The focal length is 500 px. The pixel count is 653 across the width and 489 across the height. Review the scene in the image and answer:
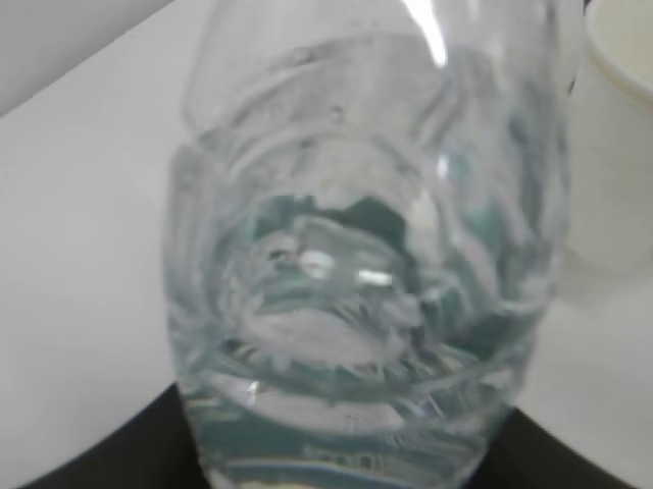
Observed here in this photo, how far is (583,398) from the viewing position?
206 mm

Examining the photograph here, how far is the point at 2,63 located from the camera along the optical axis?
376 mm

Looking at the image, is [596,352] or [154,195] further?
[154,195]

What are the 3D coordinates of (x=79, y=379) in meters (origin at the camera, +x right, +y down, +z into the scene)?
(-0.116, 0.069, 0.234)

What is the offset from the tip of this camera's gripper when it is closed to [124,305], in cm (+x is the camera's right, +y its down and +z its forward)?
(-10.6, 0.5, 13.6)

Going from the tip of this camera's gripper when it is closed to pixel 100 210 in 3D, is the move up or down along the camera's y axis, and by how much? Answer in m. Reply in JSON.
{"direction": "up", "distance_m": 0.044}

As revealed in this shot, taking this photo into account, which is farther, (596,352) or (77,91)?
(77,91)

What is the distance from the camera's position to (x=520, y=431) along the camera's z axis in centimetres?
8.1

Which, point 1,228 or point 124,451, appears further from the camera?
point 1,228

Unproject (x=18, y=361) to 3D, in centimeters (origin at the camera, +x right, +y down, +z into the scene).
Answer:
(-14.9, 6.3, 24.2)

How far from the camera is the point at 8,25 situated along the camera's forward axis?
371 mm

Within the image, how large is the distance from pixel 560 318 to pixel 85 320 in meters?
0.228

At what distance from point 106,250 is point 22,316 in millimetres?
51

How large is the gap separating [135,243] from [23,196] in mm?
88

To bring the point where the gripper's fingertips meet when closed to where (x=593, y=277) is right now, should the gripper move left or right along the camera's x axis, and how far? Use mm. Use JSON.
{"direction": "right", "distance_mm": 121}

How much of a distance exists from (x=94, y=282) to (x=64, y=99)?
0.166 m

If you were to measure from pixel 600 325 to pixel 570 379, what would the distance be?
3.0 centimetres

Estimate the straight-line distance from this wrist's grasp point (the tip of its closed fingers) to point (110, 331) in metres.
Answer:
0.169

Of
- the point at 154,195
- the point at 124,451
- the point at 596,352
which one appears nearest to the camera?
the point at 124,451

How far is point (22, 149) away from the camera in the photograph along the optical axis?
332mm

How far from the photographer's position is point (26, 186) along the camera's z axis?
311 mm

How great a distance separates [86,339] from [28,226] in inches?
3.60

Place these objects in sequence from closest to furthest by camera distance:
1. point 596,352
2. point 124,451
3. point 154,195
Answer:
point 124,451
point 596,352
point 154,195

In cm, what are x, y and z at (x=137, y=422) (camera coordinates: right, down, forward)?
(-3.1, 3.1, 8.1)

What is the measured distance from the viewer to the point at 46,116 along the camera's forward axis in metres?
0.350

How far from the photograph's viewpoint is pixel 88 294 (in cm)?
26.1

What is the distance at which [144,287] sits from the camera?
26.1 cm
